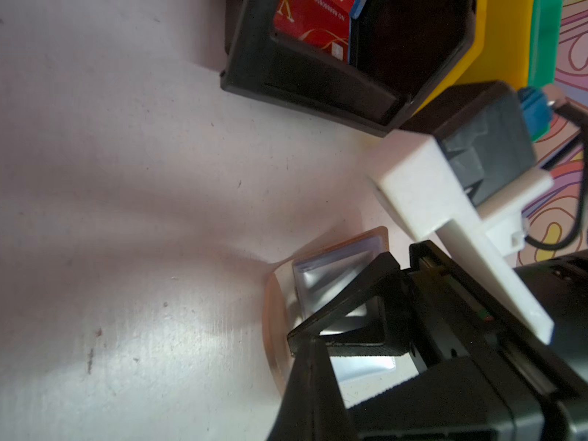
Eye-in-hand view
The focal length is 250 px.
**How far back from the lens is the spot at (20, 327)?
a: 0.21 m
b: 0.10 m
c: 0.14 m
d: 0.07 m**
b

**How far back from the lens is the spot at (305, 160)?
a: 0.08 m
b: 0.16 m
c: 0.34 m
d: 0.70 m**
b

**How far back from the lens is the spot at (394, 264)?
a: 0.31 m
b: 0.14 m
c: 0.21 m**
b

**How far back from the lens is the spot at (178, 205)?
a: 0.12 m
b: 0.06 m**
a

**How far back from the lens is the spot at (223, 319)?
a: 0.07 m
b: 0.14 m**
b

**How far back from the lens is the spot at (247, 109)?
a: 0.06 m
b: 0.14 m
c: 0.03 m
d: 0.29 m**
b

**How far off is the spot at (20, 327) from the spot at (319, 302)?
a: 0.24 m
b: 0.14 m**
b

